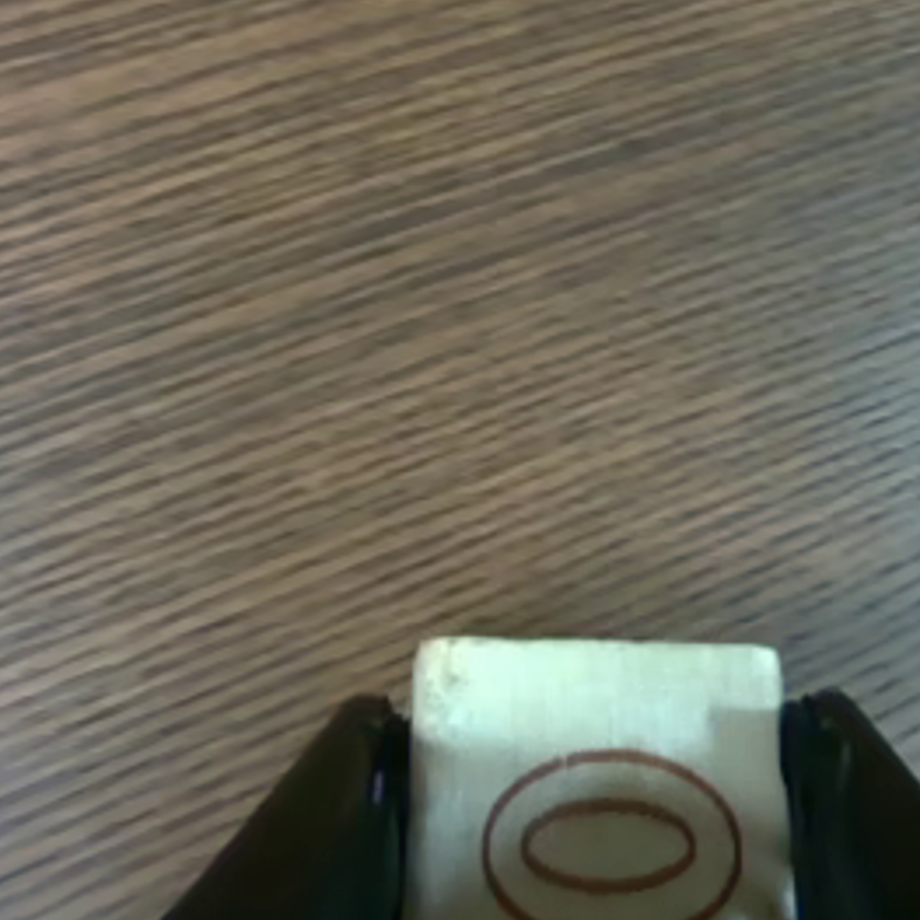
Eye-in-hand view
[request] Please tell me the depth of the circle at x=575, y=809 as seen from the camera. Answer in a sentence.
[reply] The camera is separated from the circle at x=575, y=809 by 8.7 centimetres.
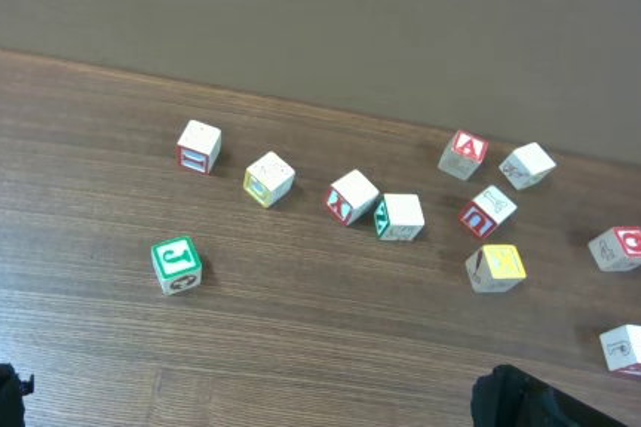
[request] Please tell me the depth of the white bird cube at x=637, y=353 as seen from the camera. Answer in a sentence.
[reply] The camera is separated from the white bird cube at x=637, y=353 by 35.7 centimetres.
